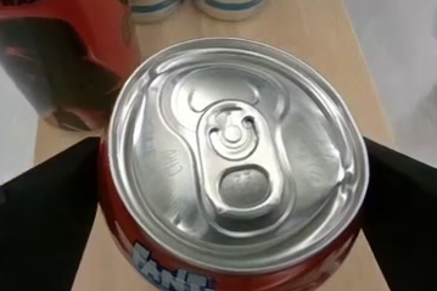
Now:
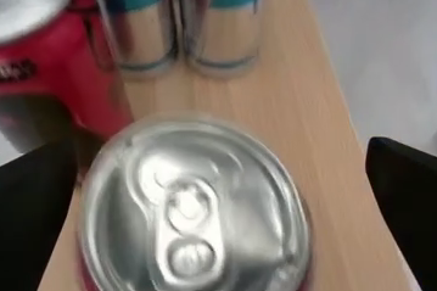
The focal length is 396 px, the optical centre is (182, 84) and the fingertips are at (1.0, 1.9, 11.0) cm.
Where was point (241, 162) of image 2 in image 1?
[283, 85]
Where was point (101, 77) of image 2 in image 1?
[116, 7]
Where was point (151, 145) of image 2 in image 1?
[181, 70]
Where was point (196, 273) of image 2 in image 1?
[250, 200]
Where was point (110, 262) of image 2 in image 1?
[147, 197]
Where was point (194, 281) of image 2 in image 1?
[248, 209]
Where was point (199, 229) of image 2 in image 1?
[248, 153]
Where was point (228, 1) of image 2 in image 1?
out of view
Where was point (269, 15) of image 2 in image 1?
out of view
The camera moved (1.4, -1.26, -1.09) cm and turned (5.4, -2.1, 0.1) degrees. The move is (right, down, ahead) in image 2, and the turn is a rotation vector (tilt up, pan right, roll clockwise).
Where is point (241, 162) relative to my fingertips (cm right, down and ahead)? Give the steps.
Same point in image 1: (283, 85)
Lens distortion: small
Without the rotation = (283, 85) rotated by (-5.4, 2.1, -0.1) degrees = (299, 122)
Disparity in x = 299 − 241 = 58 px
Pixels from centre = 299 − 182 = 117 px
Depth = (focal length × move right − pixels from centre × move ahead) ÷ disparity = (396 × 1.4 − 117 × (-1.09)) ÷ 58 = (554.4 − (-127.53)) ÷ 58 = 681.93 ÷ 58 = 11.8 cm
Right of the camera = (x − centre x) × depth ÷ focal length = (241 − 182) × 11.8 ÷ 396 = 1.8 cm
Down from the camera = (y − centre y) × depth ÷ focal length = (162 − 84) × 11.8 ÷ 396 = 2.3 cm
Offset = (right, down, depth) − fingertips = (1.8, 2.3, 11.8) − (1.0, 1.9, 11.0) = (0.8, 0.4, 0.8) cm
Would closing now pinch that exact spot? maybe
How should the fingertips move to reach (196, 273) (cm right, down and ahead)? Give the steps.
Same point in image 1: (250, 200)
Lens distortion: small
Without the rotation = (250, 200) rotated by (-5.4, 2.1, -0.1) degrees = (268, 243)
Disparity in x = 268 − 196 = 72 px
Pixels from centre = 268 − 182 = 86 px
Depth = (focal length × move right − pixels from centre × move ahead) ÷ disparity = (396 × 1.4 − 86 × (-1.09)) ÷ 72 = (554.4 − (-93.74)) ÷ 72 = 648.14 ÷ 72 = 9.0 cm
Right of the camera = (x − centre x) × depth ÷ focal length = (196 − 182) × 9.0 ÷ 396 = 0.3 cm
Down from the camera = (y − centre y) × depth ÷ focal length = (273 − 84) × 9.0 ÷ 396 = 4.3 cm
Offset = (right, down, depth) − fingertips = (0.3, 4.3, 9.0) − (1.0, 1.9, 11.0) = (-0.7, 2.4, -2.0) cm
Would closing now pinch that exact spot? maybe
